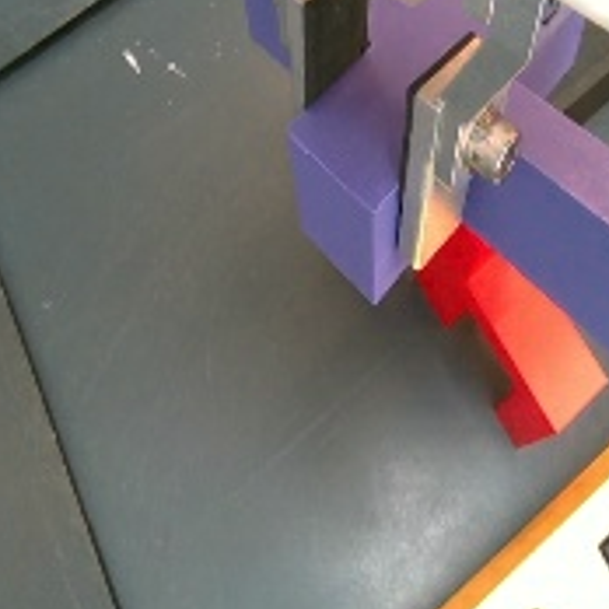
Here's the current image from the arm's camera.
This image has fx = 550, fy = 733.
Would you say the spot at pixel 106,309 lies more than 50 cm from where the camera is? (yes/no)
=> No.
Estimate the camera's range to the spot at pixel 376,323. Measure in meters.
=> The camera is 0.318 m from the spot at pixel 376,323.
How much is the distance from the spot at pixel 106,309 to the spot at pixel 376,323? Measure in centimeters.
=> They're about 16.1 cm apart.
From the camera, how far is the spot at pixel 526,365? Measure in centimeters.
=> Around 23.8 cm.
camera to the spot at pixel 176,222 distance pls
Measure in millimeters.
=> 343 mm.
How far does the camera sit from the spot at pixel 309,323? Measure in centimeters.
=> 32.2 cm from the camera.
